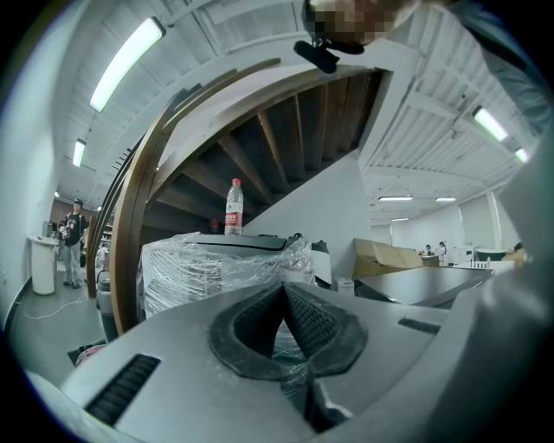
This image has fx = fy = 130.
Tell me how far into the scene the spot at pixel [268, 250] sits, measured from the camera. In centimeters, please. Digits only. 34.3
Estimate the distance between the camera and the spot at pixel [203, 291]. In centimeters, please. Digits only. 28.5
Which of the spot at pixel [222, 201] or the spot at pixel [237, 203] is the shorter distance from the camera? spot at pixel [237, 203]
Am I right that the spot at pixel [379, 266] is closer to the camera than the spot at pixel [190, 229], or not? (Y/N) Y
